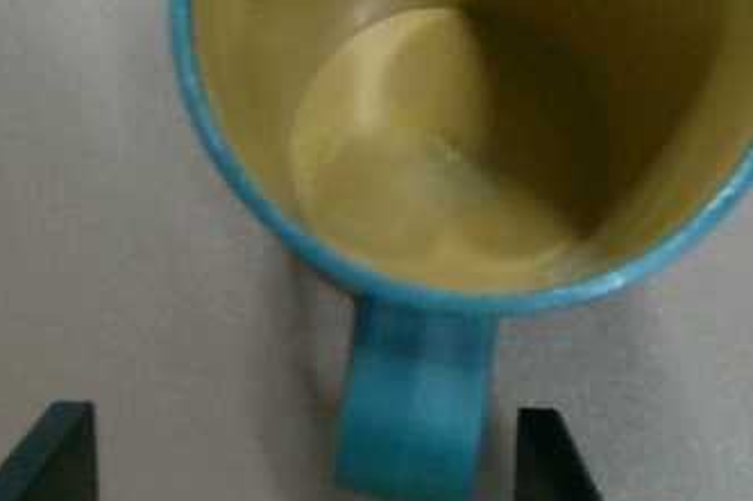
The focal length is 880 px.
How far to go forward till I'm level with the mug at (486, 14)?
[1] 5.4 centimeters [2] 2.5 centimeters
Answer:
1
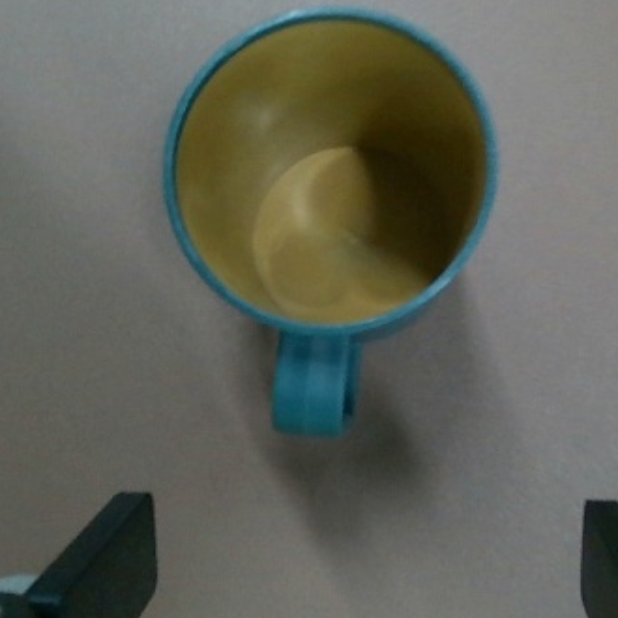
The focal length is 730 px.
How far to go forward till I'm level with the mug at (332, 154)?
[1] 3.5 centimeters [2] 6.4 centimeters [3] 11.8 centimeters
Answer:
3
